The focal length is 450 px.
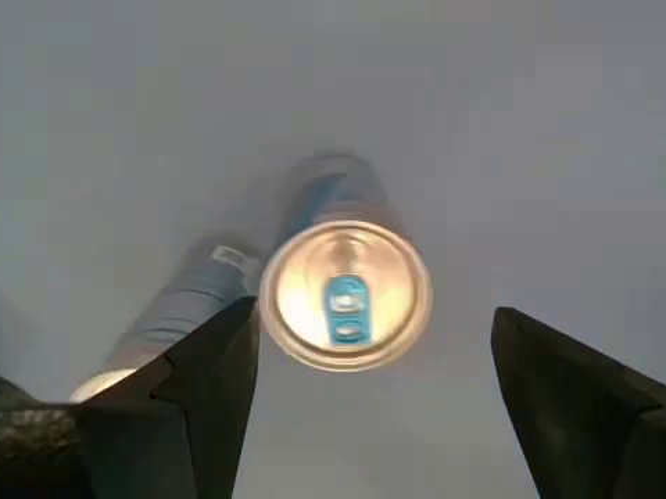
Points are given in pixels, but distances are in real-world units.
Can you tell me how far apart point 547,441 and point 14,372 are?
36.5 cm

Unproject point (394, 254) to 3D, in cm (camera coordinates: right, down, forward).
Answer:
(2.0, 0.2, 14.9)

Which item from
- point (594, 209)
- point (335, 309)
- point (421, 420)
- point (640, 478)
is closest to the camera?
point (640, 478)

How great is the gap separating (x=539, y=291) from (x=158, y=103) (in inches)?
10.60

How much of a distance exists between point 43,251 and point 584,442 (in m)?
0.319

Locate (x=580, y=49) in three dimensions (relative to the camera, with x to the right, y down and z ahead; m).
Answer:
(0.140, -0.114, 0.253)

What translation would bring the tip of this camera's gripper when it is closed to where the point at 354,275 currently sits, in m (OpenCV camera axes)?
(-0.005, -0.011, 0.040)

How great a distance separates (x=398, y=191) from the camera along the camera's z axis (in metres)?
0.281

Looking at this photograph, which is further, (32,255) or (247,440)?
(247,440)

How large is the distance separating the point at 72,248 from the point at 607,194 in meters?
0.343

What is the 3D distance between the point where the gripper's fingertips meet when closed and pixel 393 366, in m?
0.228

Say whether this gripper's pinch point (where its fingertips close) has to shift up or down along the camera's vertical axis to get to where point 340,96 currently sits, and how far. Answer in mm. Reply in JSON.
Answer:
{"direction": "up", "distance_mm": 108}

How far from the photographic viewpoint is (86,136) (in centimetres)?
26.9

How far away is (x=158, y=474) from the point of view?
2.20 inches

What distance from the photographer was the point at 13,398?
0.318 m

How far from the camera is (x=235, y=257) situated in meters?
0.285

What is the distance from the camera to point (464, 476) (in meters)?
0.357

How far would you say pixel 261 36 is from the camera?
251 millimetres

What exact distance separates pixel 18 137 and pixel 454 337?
0.999 ft

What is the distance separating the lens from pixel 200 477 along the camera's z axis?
69 mm

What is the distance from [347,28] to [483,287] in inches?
7.21

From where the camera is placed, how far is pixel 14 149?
270mm

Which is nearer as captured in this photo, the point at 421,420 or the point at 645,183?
the point at 645,183

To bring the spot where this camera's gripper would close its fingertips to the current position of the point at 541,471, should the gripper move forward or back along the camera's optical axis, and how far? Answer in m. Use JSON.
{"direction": "back", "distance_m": 0.025}

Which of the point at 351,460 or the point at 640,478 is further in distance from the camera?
the point at 351,460

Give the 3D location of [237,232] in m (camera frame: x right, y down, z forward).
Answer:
(-0.060, -0.011, 0.289)

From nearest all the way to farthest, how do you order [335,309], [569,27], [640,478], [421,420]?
[640,478]
[335,309]
[569,27]
[421,420]
